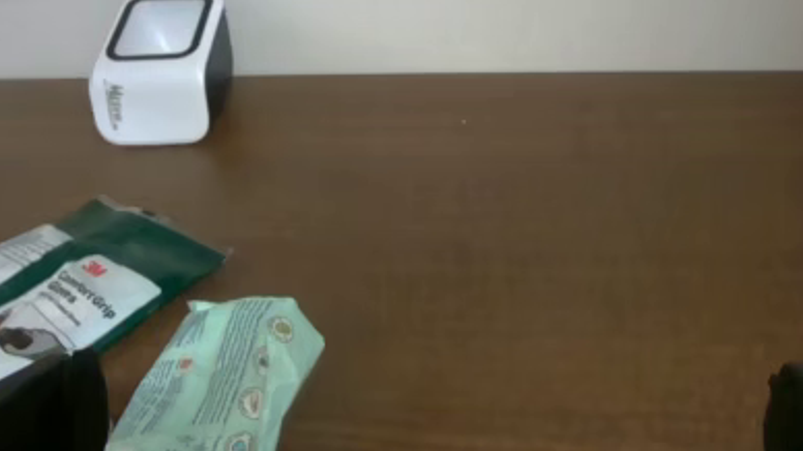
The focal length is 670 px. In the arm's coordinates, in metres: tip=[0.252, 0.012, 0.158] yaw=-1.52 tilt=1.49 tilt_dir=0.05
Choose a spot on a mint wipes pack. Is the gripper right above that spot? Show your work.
Mint wipes pack: pixel (191, 445)
Going straight down, the gripper lands: below the image
Error right in the image ≈ -0.090 m
Error up in the image ≈ 0.095 m
Image right, in the arm's axes = (cos(yaw), sin(yaw)) = (cos(-1.52), sin(-1.52)) = (0.051, -0.999)
Image up, in the arm's axes = (-sin(yaw), cos(yaw)) = (0.999, 0.051)
Move = error right × image right + error up × image up = -0.090 × (0.051, -0.999) + 0.095 × (0.999, 0.051) = (0.090, 0.095) m
New position = tip + move = (0.252, 0.012) + (0.090, 0.095) = (0.342, 0.107) m
Length of the move = √(0.090² + 0.095²) = 0.131 m
Lined up (within 0.02 m)? 0.131 ≥ 0.02, so no
